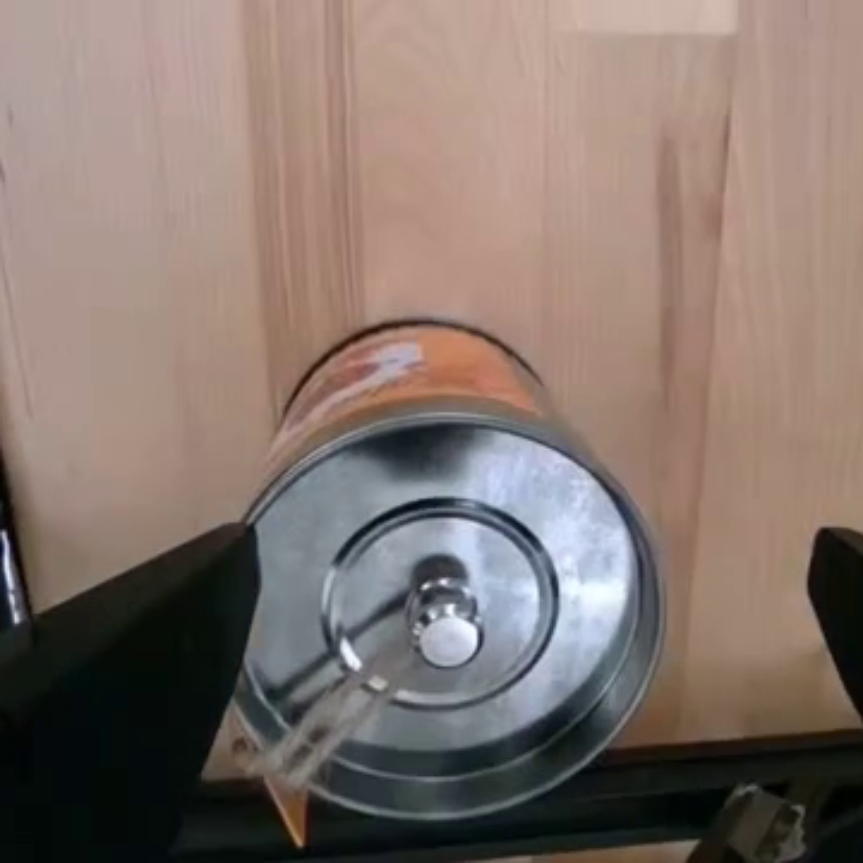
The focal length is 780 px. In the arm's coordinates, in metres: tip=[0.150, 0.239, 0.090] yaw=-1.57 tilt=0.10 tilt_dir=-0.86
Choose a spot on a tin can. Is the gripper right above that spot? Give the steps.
Tin can: at (456, 542)
Spot straight below the gripper: (525, 503)
Gap right in the picture ≈ -0.011 m
Gap up in the picture ≈ -0.006 m
Picture right, in the arm's axes = (cos(yaw), sin(yaw)) = (cos(-1.57), sin(-1.57)) = (0.001, -1.000)
Picture up, in the arm's axes = (-sin(yaw), cos(yaw)) = (1.000, 0.001)
Move = gap right × picture right + gap up × picture up = -0.011 × (0.001, -1.000) + (-0.006) × (1.000, 0.001) = (-0.006, 0.011) m
Goal = tip + move = (0.150, 0.239) + (-0.006, 0.011) = (0.144, 0.250) m
Length of the move = √((-0.006)² + 0.011²) = 0.013 m
Lined up (within 0.02 m)? 0.013 < 0.02, so yes
